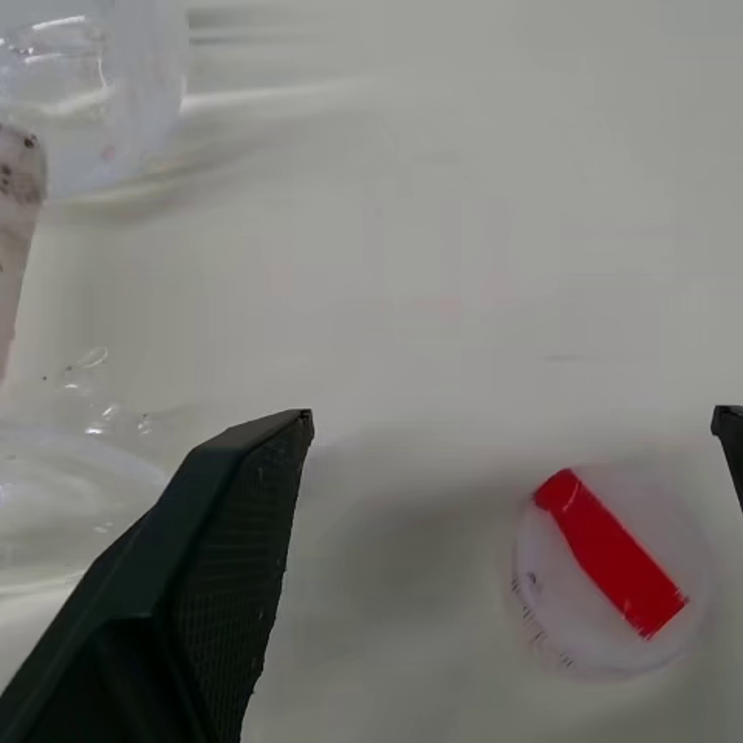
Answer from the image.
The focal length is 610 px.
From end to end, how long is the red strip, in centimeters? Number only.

3.4

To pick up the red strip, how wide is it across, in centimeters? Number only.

1.1

